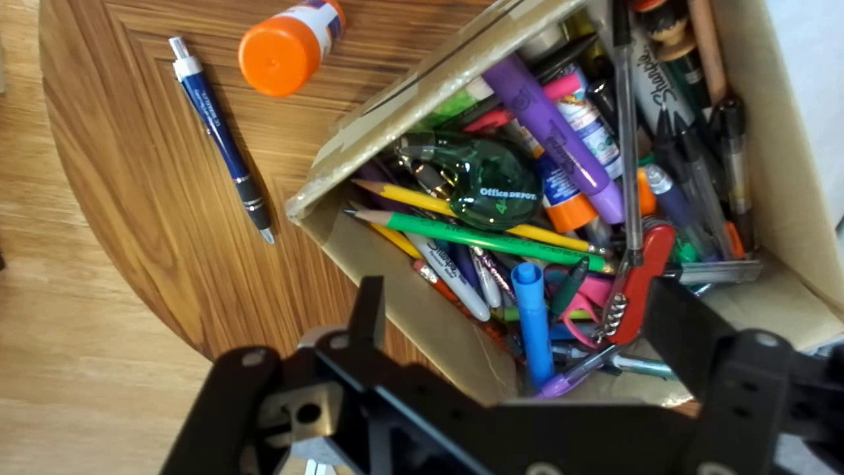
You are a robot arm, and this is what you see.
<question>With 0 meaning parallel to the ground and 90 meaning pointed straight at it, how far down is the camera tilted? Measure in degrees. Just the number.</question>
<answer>58</answer>
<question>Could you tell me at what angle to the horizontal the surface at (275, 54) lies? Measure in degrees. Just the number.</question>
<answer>2</answer>
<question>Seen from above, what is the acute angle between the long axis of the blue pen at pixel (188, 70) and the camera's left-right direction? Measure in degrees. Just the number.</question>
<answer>76</answer>
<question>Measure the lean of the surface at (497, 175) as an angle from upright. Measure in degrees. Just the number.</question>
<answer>48</answer>
